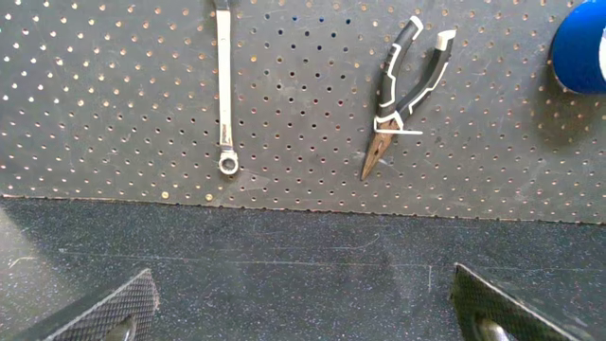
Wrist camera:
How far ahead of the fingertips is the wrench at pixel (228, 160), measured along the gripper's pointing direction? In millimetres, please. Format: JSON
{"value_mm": 240}

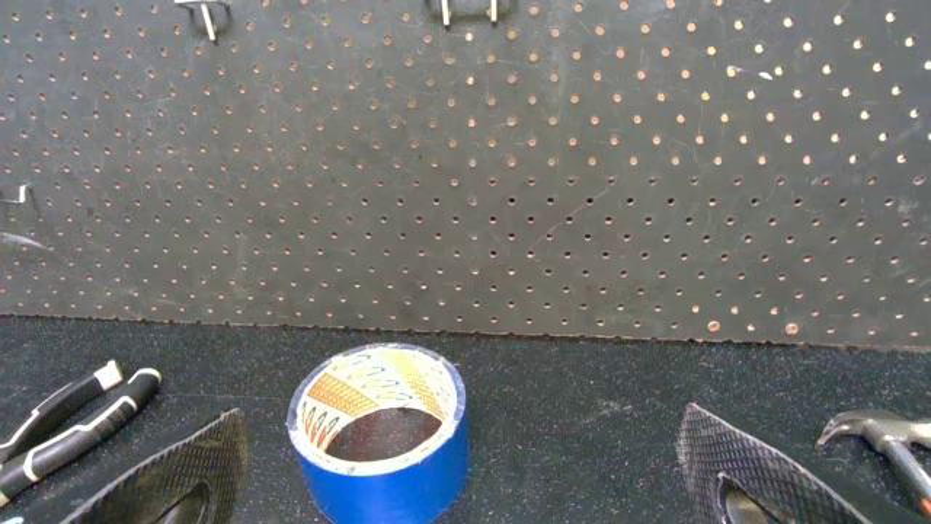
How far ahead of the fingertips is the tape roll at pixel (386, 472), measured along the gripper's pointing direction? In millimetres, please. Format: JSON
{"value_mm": 71}

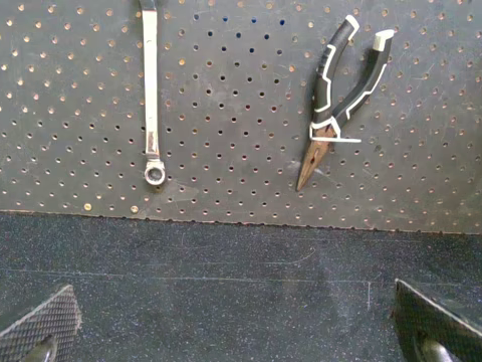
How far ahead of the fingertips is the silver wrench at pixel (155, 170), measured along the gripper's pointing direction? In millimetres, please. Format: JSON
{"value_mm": 239}

